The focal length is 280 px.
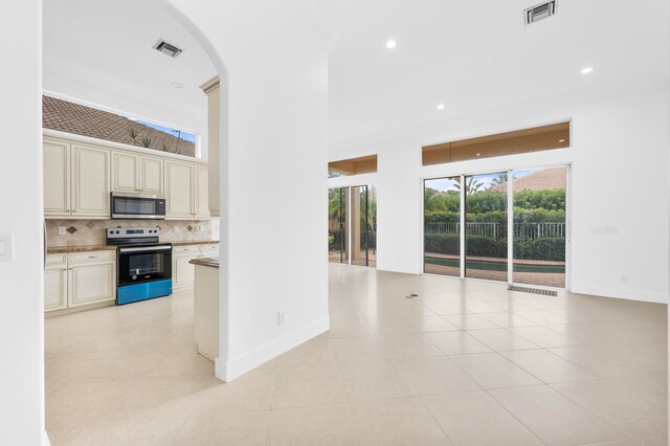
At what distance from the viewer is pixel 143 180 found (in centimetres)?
477

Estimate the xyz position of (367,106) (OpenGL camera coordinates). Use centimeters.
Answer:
(65, 230, -554)

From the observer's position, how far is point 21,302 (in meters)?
1.21

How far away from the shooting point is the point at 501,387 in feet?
6.98

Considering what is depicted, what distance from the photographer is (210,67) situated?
4.04 m

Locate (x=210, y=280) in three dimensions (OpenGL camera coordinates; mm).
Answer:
(-1117, -514, -2531)

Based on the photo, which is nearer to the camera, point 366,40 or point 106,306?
point 366,40

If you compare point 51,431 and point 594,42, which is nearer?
point 51,431

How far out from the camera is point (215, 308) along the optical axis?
247 cm

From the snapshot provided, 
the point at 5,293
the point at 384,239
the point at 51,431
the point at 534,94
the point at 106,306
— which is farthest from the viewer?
the point at 384,239

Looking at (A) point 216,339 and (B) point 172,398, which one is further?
(A) point 216,339

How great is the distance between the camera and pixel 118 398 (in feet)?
6.60

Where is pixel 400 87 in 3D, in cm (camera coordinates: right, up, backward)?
(111, 230, -477)

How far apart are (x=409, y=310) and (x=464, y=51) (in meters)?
3.63

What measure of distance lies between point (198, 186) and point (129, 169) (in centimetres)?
118

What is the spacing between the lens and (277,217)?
8.73 ft

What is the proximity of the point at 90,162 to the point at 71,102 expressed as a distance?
1.08 metres

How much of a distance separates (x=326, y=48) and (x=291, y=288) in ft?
9.07

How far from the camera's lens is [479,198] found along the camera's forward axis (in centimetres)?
609

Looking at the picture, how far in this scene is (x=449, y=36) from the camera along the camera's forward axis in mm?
3453

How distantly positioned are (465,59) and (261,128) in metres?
3.22

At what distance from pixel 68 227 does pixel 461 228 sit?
716 cm

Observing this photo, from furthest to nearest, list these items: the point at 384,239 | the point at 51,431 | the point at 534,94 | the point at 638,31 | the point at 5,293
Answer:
the point at 384,239, the point at 534,94, the point at 638,31, the point at 51,431, the point at 5,293
